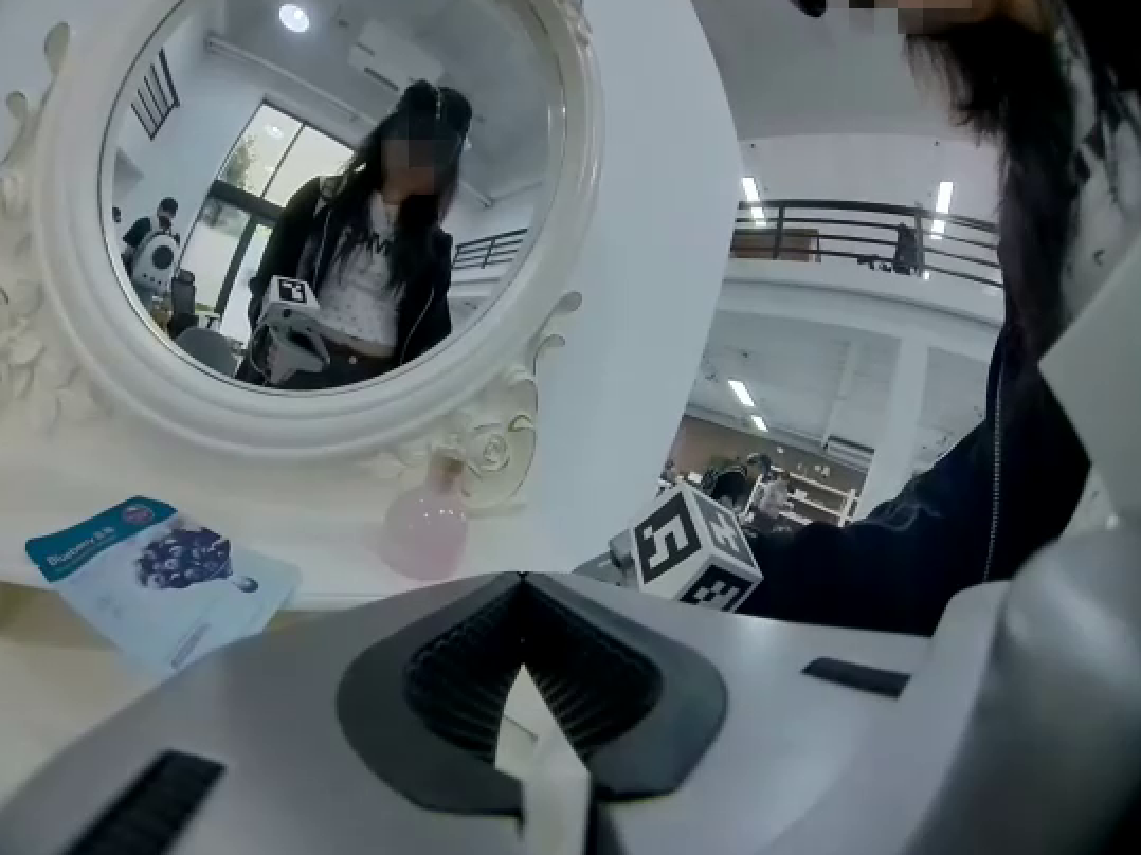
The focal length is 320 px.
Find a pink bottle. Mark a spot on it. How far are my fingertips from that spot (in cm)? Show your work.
Where the fingertips would meet: at (550, 560), depth ≈ 11.0 cm
Pink bottle: at (428, 517), depth ≈ 24.6 cm
Forward = object depth - fingertip depth = 24.6 - 11.0 = 13.6 cm
Right of the fingertips ≈ -8.9 cm
Down from the fingertips ≈ 3.1 cm
Total distance = sqrt(forward^2 + right^2 + down^2) = sqrt(13.6^2 + (-8.9)^2 + 3.1^2) = 16.5 cm
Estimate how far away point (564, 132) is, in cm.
33.1
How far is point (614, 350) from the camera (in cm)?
50.8
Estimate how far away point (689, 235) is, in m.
0.60
